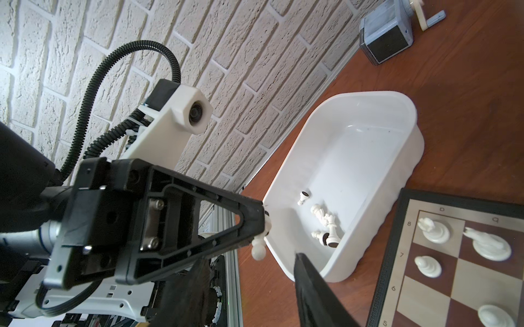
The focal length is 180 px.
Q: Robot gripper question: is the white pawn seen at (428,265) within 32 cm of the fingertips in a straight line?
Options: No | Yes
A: Yes
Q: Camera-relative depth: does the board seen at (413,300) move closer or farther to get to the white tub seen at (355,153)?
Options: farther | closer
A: farther
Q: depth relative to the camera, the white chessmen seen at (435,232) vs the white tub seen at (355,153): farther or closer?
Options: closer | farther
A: closer
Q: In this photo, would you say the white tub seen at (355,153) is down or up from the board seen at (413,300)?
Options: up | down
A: up
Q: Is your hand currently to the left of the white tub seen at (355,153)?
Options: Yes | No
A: Yes
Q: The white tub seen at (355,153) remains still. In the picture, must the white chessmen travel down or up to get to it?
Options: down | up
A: up
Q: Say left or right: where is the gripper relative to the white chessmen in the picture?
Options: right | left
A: left
